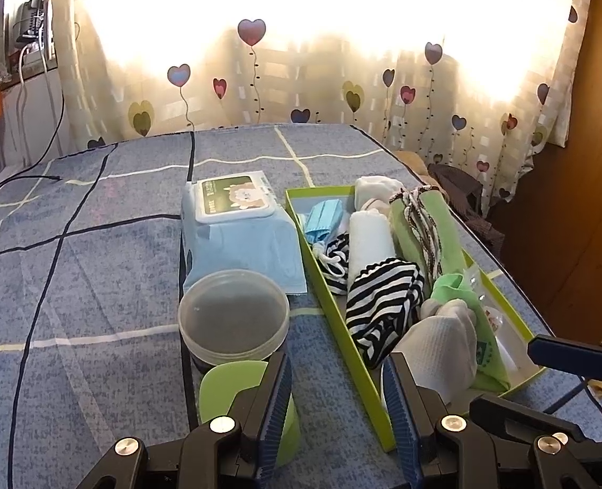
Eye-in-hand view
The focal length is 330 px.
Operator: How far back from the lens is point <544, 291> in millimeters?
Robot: 848 mm
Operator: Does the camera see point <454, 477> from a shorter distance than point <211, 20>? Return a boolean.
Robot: True
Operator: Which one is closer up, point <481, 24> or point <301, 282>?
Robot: Point <301, 282>
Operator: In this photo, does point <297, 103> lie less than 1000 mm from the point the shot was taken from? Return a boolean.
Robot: True
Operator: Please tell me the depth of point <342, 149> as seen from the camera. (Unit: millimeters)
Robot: 563 mm
